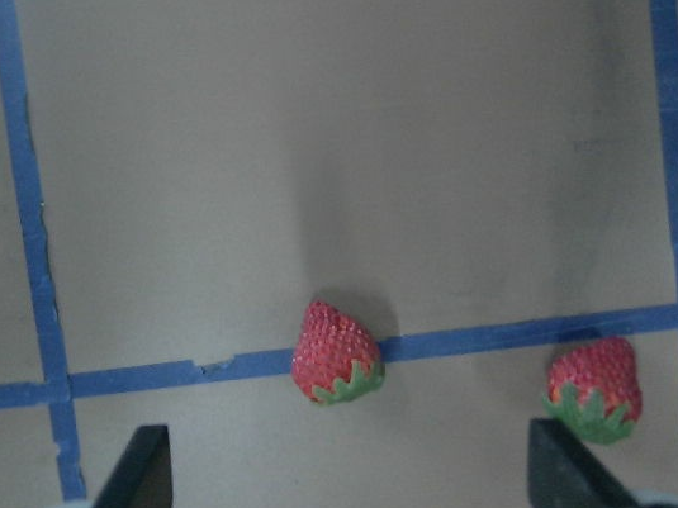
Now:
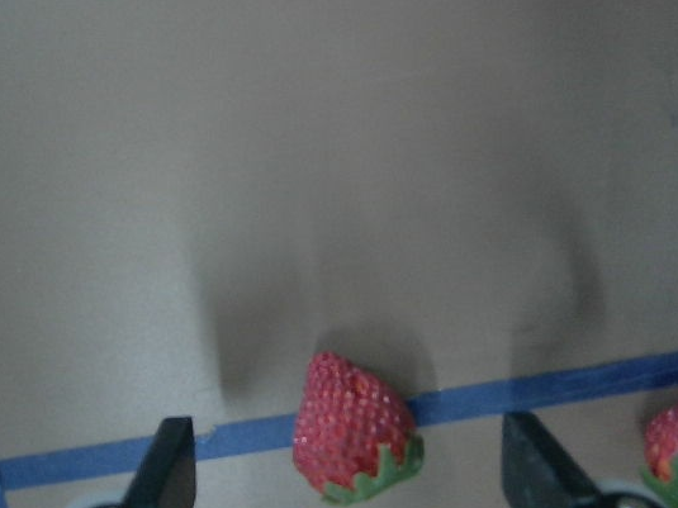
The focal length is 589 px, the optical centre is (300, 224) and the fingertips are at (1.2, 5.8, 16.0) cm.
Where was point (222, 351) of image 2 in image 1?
[243, 299]
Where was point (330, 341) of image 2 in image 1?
[322, 294]
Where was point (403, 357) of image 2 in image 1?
[375, 310]
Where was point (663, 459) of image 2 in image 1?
[556, 387]
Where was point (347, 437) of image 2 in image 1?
[330, 354]
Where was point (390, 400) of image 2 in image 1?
[362, 333]
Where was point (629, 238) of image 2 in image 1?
[541, 230]
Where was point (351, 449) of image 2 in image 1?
[333, 363]
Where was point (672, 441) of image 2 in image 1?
[562, 374]
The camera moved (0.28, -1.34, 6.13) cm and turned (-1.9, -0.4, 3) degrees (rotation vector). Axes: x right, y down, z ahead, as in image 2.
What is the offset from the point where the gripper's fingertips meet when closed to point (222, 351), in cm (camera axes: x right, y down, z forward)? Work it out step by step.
Same point in image 1: (243, 299)
Lens distortion: small
With the camera's turn undone = (243, 299) rotated by (1.9, 0.4, -3) degrees = (251, 282)
Shift in y = 282 - 351 = -69 px
Pixels from centre = 282 - 224 = 58 px
Depth = (focal length × move down - pixels from centre × move ahead) / shift = (589 × (-1.34) - 58 × 6.13) / (-69) = (-789.26 - 355.54) / (-69) = -1144.8 / (-69) = 16.6 cm
Right of the camera = (x - centre x) × depth / focal length = (222 - 300) × 16.6 / 589 = -2.2 cm
Down from the camera = (y - centre y) × depth / focal length = (351 - 224) × 16.6 / 589 = 3.6 cm
Offset = (right, down, depth) - fingertips = (-2.2, 3.6, 16.6) - (1.2, 5.8, 16.0) = (-3.4, -2.2, 0.6) cm
Between the fingers? no
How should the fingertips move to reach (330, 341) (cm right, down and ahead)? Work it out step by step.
Same point in image 1: (322, 294)
Lens distortion: small
With the camera's turn undone = (322, 294) rotated by (1.9, 0.4, -3) degrees = (329, 273)
Shift in y = 273 - 341 = -68 px
Pixels from centre = 273 - 224 = 49 px
Depth = (focal length × move down - pixels from centre × move ahead) / shift = (589 × (-1.34) - 49 × 6.13) / (-68) = (-789.26 - 300.37) / (-68) = -1089.63 / (-68) = 16.0 cm
Right of the camera = (x - centre x) × depth / focal length = (330 - 300) × 16.0 / 589 = 0.8 cm
Down from the camera = (y - centre y) × depth / focal length = (341 - 224) × 16.0 / 589 = 3.2 cm
Offset = (right, down, depth) - fingertips = (0.8, 3.2, 16.0) - (1.2, 5.8, 16.0) = (-0.4, -2.6, 0.0) cm
Between the fingers? no
